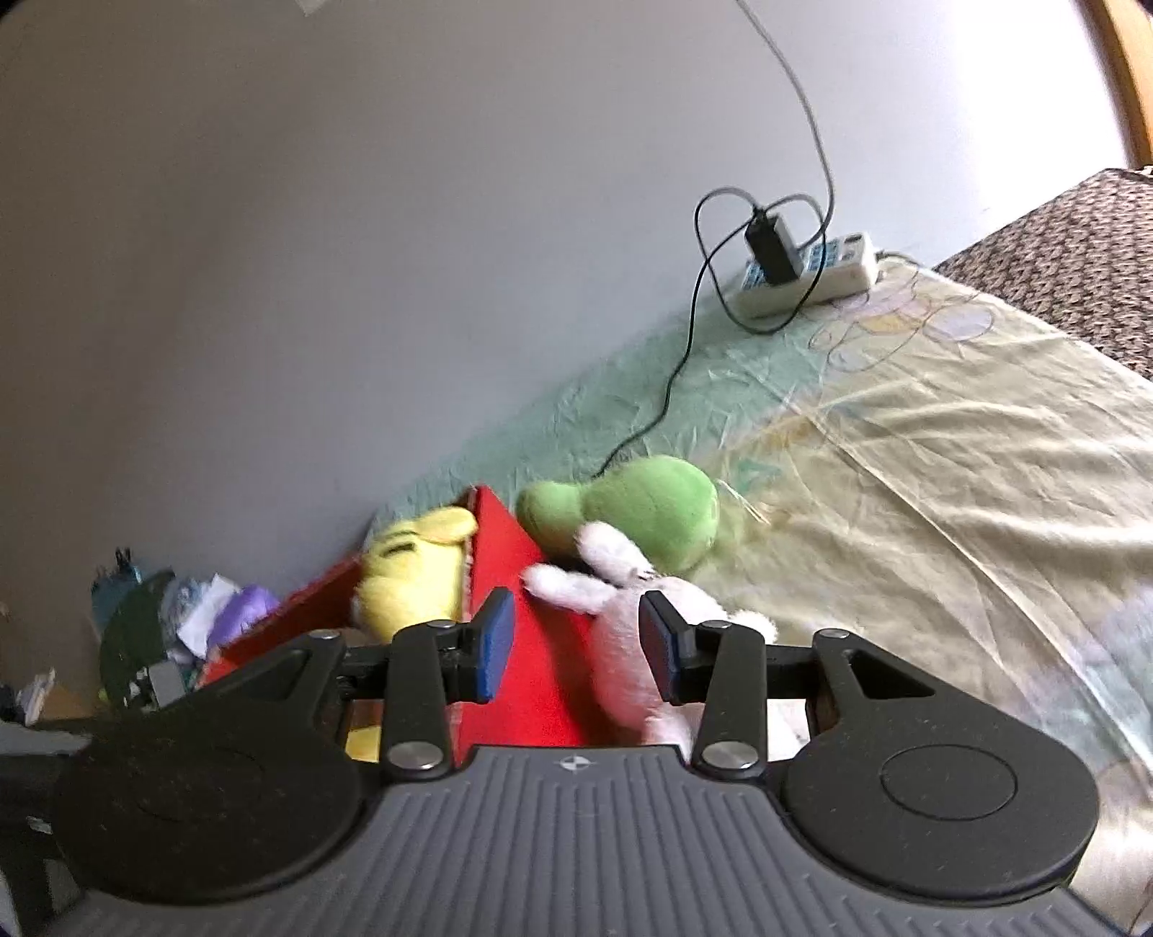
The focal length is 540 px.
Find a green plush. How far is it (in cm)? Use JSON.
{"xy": [658, 499], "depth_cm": 31.3}
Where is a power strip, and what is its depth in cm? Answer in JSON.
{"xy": [850, 258], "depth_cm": 47.2}
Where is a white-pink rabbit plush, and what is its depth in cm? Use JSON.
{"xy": [622, 678], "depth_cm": 22.8}
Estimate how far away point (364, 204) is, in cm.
57.0
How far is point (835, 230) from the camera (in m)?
0.628
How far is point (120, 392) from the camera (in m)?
0.639
